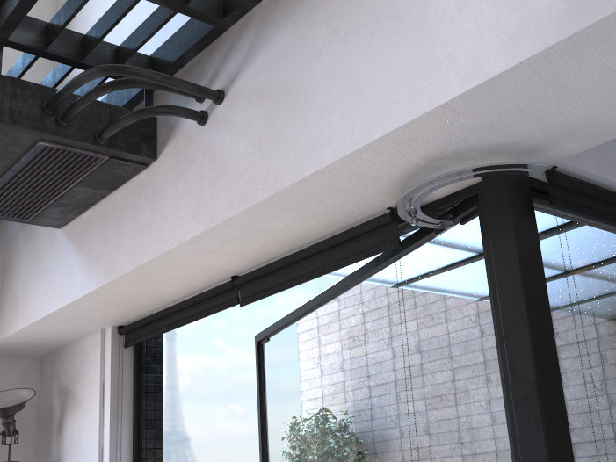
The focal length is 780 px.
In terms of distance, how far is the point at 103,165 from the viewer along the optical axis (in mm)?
3271

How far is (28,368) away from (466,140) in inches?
143

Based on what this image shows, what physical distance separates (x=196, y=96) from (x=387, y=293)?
3.60 ft

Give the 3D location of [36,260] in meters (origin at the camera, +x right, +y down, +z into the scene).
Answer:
(-1.43, 0.16, 4.19)

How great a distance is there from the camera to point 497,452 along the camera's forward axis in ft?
8.00

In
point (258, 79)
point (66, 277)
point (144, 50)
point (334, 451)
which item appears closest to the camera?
point (258, 79)

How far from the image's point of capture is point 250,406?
1652 inches

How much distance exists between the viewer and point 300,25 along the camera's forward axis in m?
2.60

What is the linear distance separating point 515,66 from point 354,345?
6.11ft

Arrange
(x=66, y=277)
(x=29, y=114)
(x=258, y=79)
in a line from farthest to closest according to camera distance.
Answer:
(x=66, y=277), (x=29, y=114), (x=258, y=79)

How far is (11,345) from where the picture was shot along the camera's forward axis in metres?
4.60

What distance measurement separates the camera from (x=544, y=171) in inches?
99.3

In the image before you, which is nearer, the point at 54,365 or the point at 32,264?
the point at 32,264

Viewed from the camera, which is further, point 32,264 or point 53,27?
point 32,264

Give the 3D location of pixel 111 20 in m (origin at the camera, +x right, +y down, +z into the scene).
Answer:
(-0.73, -0.79, 2.97)

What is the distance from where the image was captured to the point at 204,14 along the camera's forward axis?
113 inches

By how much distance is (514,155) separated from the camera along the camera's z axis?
93.9 inches

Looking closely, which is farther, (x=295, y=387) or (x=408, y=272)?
(x=295, y=387)

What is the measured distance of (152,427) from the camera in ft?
14.0

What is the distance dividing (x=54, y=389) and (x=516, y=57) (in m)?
3.80

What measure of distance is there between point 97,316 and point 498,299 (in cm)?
236

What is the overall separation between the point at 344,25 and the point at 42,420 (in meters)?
3.46

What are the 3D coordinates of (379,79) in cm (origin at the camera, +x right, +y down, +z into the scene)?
(21, -44, 225)
